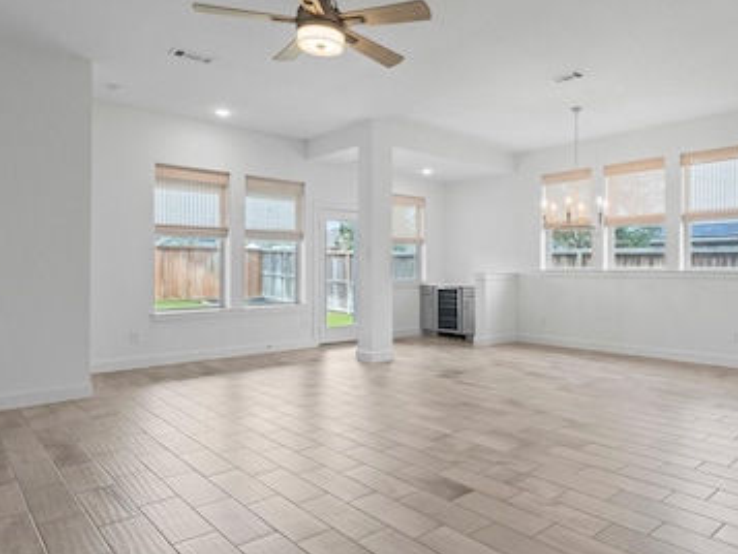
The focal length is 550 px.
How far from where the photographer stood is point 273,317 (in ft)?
25.4

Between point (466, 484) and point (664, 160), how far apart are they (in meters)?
5.38

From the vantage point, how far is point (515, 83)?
5.21 meters

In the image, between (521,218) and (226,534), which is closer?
(226,534)

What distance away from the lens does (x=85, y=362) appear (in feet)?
17.2

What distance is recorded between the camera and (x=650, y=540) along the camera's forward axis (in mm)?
2107

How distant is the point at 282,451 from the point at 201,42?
3.26 meters

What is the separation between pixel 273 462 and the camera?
3351 millimetres

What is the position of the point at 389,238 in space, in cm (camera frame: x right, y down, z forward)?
(31, -46, 678)

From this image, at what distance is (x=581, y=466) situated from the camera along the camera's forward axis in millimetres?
2966

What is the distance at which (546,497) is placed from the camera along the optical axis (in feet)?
8.54

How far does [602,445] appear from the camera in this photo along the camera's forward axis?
3294 millimetres

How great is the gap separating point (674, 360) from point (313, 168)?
548cm

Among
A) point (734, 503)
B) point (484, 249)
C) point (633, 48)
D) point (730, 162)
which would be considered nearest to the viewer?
point (734, 503)

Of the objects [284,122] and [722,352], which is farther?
[284,122]

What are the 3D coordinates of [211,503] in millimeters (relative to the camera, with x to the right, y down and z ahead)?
(-713, 1083, 2810)

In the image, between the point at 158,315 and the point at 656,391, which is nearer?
the point at 656,391

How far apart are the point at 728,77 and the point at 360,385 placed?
179 inches

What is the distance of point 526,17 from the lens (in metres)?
3.79

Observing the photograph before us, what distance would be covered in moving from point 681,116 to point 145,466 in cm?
631

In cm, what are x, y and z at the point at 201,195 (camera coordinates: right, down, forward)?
(-196, -100, 722)

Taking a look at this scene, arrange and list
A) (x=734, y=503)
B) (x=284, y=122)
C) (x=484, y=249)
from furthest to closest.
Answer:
(x=484, y=249) → (x=284, y=122) → (x=734, y=503)

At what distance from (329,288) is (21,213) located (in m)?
4.19
